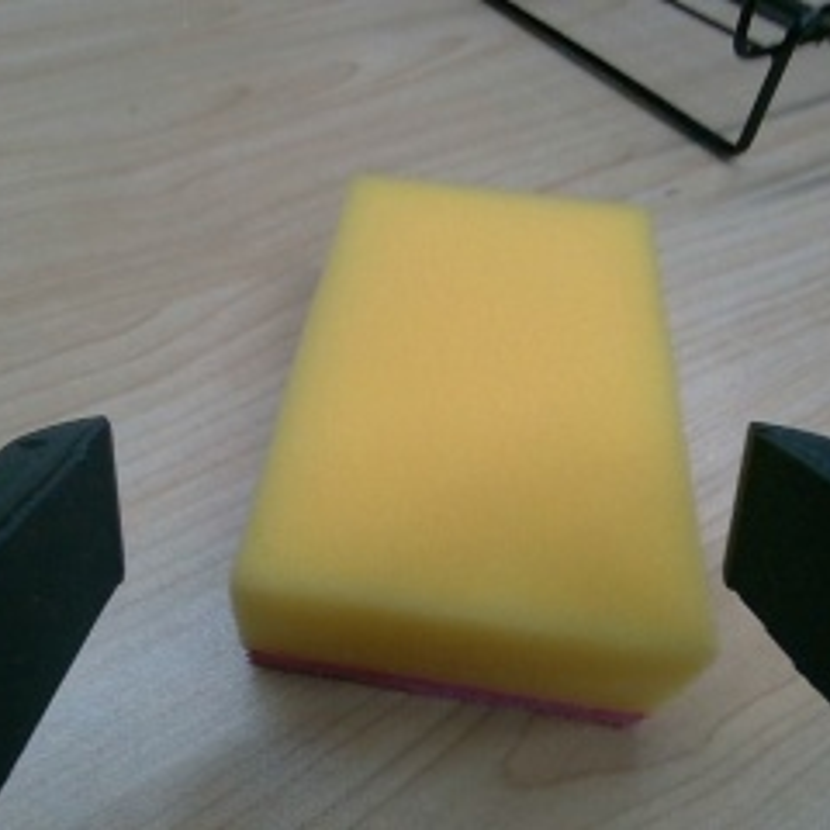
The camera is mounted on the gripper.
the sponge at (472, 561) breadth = 7 cm
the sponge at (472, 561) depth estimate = 11 cm
